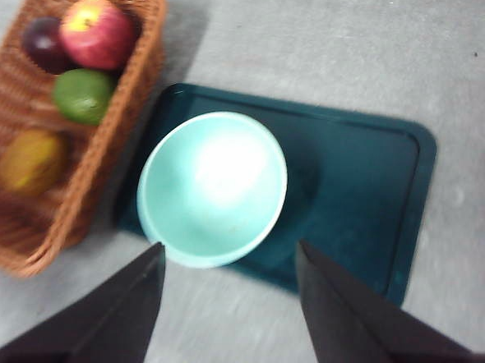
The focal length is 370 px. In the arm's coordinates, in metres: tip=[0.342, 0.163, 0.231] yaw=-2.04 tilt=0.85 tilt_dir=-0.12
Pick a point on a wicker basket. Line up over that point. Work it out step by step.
Wicker basket: at (8, 232)
Spot straight below the gripper: (317, 297)
Error right in the image: about -0.284 m
Error up in the image: about 0.060 m
Image right, in the arm's axes = (cos(yaw), sin(yaw)) = (cos(-2.04), sin(-2.04)) = (-0.452, -0.892)
Image up, in the arm's axes = (-sin(yaw), cos(yaw)) = (0.892, -0.452)
Move = error right * image right + error up * image up = -0.284 * (-0.452, -0.892) + 0.060 * (0.892, -0.452) = (0.182, 0.226) m
New position = tip + move = (0.342, 0.163) + (0.182, 0.226) = (0.524, 0.389) m
Distance to move = sqrt(0.182^2 + 0.226^2) = 0.290 m
Lined up to begin with (within 0.02 m)? 0.290 >= 0.02, so no
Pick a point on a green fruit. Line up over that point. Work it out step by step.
Green fruit: at (83, 95)
Spot straight below the gripper: (317, 297)
Error right in the image: about -0.194 m
Error up in the image: about 0.179 m
Image right, in the arm's axes = (cos(yaw), sin(yaw)) = (cos(-2.04), sin(-2.04)) = (-0.452, -0.892)
Image up, in the arm's axes = (-sin(yaw), cos(yaw)) = (0.892, -0.452)
Move = error right * image right + error up * image up = -0.194 * (-0.452, -0.892) + 0.179 * (0.892, -0.452) = (0.247, 0.092) m
New position = tip + move = (0.342, 0.163) + (0.247, 0.092) = (0.589, 0.255) m
Distance to move = sqrt(0.247^2 + 0.092^2) = 0.264 m
Lined up to begin with (within 0.02 m)? 0.264 >= 0.02, so no
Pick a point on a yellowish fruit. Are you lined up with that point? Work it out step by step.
Yellowish fruit: at (31, 163)
Spot straight below the gripper: (317, 297)
Error right in the image: about -0.250 m
Error up in the image: about 0.119 m
Image right, in the arm's axes = (cos(yaw), sin(yaw)) = (cos(-2.04), sin(-2.04)) = (-0.452, -0.892)
Image up, in the arm's axes = (-sin(yaw), cos(yaw)) = (0.892, -0.452)
Move = error right * image right + error up * image up = -0.250 * (-0.452, -0.892) + 0.119 * (0.892, -0.452) = (0.219, 0.169) m
New position = tip + move = (0.342, 0.163) + (0.219, 0.169) = (0.561, 0.332) m
Distance to move = sqrt(0.219^2 + 0.169^2) = 0.277 m
Lined up (within 0.02 m)? 0.277 >= 0.02, so no
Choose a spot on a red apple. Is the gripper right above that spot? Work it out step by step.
Red apple: at (97, 34)
Spot straight below the gripper: (317, 297)
Error right in the image: about -0.175 m
Error up in the image: about 0.234 m
Image right, in the arm's axes = (cos(yaw), sin(yaw)) = (cos(-2.04), sin(-2.04)) = (-0.452, -0.892)
Image up, in the arm's axes = (-sin(yaw), cos(yaw)) = (0.892, -0.452)
Move = error right * image right + error up * image up = -0.175 * (-0.452, -0.892) + 0.234 * (0.892, -0.452) = (0.288, 0.050) m
New position = tip + move = (0.342, 0.163) + (0.288, 0.050) = (0.630, 0.213) m
Distance to move = sqrt(0.288^2 + 0.050^2) = 0.292 m
Lined up (within 0.02 m)? 0.292 >= 0.02, so no
